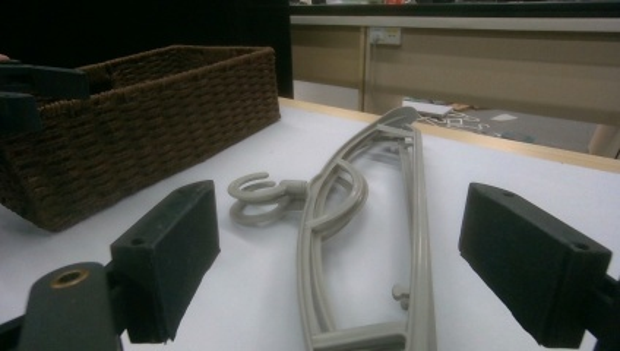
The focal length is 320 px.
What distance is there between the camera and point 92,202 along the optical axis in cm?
34.5

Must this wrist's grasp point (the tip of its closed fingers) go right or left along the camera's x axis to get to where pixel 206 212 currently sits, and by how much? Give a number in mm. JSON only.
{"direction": "left", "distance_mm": 39}

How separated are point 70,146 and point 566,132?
2.429m

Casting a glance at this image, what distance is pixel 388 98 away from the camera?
209.4cm

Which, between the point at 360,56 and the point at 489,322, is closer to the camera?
the point at 489,322

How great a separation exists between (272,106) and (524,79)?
1.338 meters

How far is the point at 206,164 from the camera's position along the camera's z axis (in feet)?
1.451

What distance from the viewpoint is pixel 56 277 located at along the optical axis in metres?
0.062

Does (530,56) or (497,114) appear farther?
(497,114)

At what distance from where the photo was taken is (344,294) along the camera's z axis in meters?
0.245

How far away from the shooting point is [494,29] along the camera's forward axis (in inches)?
53.65

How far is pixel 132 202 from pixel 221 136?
0.510 ft

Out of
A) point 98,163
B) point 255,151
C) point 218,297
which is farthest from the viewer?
point 255,151

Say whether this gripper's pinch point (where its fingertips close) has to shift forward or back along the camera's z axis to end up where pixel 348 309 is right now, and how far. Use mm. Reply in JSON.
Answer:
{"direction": "forward", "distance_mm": 122}

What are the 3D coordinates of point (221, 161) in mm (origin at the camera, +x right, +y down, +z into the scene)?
(-124, -20, 449)

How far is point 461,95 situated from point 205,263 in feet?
5.704

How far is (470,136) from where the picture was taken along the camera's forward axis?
0.510m

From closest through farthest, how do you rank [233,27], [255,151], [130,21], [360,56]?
[255,151] → [130,21] → [233,27] → [360,56]

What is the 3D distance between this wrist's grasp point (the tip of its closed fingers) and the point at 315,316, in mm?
128

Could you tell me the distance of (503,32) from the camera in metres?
1.348

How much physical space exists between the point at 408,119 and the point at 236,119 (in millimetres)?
259

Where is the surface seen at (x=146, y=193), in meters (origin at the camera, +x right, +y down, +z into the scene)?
(-0.196, 0.022, 0.384)

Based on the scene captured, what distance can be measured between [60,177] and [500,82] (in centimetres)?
164.8

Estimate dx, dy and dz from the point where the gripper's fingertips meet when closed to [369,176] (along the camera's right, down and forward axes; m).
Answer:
(0.065, -0.006, 0.283)

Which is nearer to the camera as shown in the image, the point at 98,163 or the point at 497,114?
the point at 98,163

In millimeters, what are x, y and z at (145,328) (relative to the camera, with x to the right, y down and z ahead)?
(-36, 34, 70)

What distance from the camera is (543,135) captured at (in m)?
1.894
